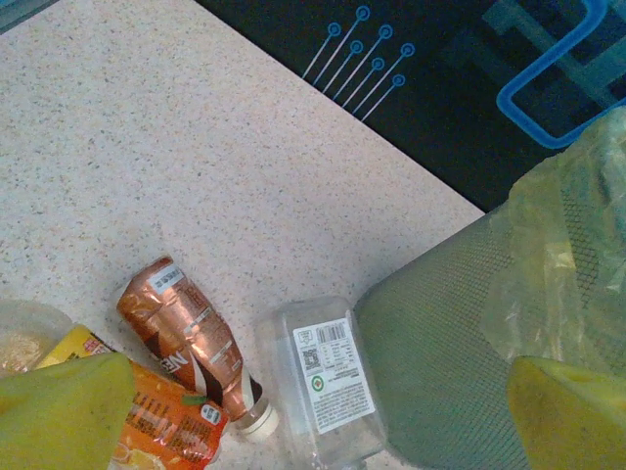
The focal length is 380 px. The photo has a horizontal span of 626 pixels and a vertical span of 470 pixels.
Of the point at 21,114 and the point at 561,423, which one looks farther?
the point at 21,114

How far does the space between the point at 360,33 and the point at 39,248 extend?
1.428ft

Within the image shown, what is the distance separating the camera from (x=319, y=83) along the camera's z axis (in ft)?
1.847

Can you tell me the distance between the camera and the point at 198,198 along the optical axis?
1.281 feet

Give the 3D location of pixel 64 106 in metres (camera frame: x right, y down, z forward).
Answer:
(-0.237, -0.122, 0.359)

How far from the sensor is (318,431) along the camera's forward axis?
0.299 metres

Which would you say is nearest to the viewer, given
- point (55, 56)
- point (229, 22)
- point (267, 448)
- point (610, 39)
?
point (267, 448)

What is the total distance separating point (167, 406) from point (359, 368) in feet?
0.544

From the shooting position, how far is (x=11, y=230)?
0.971ft

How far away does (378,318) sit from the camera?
371mm

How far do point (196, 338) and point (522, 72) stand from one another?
48.8 centimetres

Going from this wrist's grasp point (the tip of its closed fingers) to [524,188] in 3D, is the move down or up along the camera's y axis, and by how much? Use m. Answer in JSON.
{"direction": "up", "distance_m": 0.066}

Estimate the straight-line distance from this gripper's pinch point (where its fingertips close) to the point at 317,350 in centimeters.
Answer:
24.5

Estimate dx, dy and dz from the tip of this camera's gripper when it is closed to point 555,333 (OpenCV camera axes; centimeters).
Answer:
(12.5, 1.7, 10.4)

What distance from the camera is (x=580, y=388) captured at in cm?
7.1

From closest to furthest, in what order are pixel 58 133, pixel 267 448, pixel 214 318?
pixel 214 318 → pixel 267 448 → pixel 58 133

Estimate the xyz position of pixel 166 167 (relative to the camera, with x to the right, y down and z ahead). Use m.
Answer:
(-0.149, -0.068, 0.387)

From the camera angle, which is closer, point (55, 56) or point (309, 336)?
point (309, 336)

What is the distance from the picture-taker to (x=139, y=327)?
27.6cm

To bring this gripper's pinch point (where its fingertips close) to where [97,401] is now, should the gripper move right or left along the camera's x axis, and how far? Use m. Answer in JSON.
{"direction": "left", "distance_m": 0.047}

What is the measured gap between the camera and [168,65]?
443 millimetres

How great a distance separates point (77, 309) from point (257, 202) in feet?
0.665

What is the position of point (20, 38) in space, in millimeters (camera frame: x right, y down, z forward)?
(-283, -189, 365)

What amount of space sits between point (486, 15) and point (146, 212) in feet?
1.433

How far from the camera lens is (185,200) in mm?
382

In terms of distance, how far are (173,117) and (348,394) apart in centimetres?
33.6
